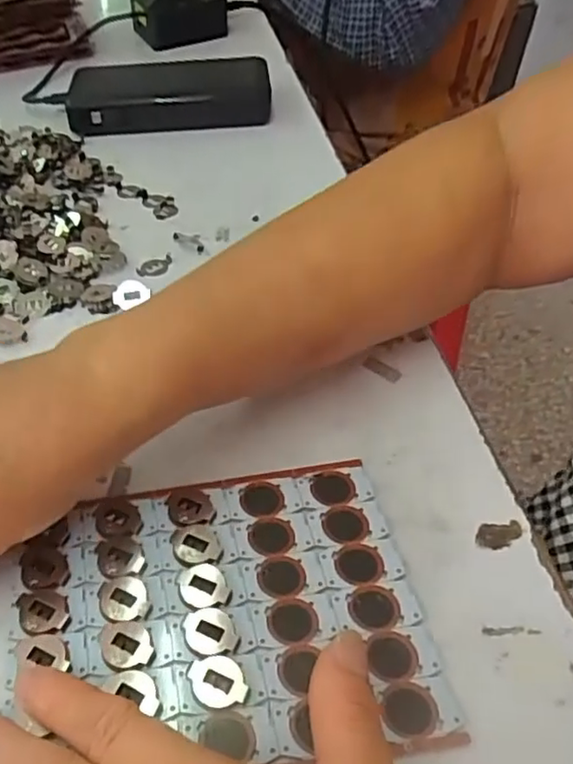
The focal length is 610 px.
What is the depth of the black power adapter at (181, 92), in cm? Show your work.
Endpoints: (65, 102), (271, 91)
Actual size: about 16.3 cm
Apparent size = sqrt((271 - 65)^2 + (102 - 91)^2) = 206 px
Distance = focal length * actual size / apparent size = 610 * 16.3 / 206 = 48.3 cm
